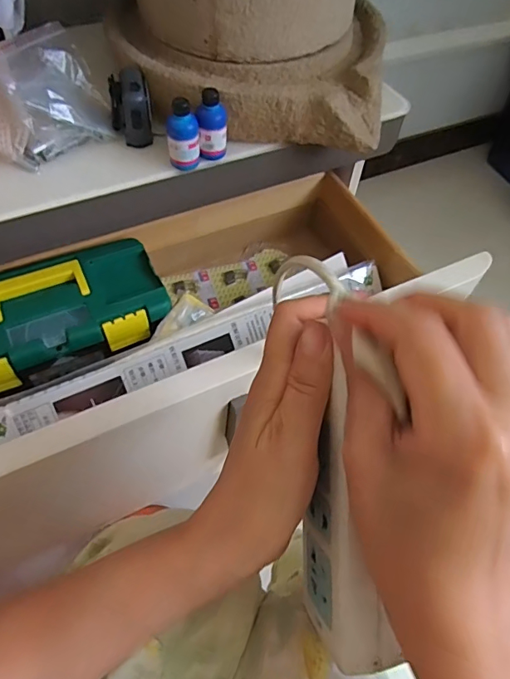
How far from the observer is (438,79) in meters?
1.059

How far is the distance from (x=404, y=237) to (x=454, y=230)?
0.404 feet

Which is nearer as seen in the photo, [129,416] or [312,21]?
[129,416]

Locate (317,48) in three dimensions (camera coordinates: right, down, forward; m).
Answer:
(0.060, -0.280, 0.455)

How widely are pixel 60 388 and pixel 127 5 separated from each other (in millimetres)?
403

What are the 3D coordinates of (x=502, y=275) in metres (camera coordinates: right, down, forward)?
(0.624, -0.160, 1.194)

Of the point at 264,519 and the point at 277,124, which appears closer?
the point at 264,519

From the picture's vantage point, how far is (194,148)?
17.23 inches

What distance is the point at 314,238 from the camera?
0.703 m

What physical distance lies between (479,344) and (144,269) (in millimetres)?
434

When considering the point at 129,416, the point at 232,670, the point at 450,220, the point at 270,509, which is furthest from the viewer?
the point at 450,220

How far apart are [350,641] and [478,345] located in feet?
0.486

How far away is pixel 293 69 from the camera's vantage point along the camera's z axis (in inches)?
17.90

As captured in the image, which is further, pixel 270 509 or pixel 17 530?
pixel 17 530

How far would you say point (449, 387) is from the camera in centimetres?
14.9

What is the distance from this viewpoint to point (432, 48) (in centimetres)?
100.0

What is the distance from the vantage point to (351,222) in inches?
24.39

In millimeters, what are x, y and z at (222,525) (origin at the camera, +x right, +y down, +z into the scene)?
(-14, 81, 204)

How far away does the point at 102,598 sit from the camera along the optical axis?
0.703 ft

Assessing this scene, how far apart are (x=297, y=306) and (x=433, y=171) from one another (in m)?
1.146

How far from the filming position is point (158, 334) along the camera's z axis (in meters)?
0.516

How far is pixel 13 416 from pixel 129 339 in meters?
0.137

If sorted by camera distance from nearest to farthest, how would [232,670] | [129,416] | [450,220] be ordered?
[232,670], [129,416], [450,220]
